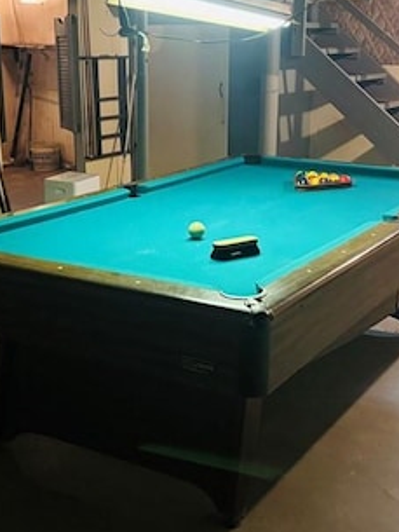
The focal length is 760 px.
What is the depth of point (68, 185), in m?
4.934
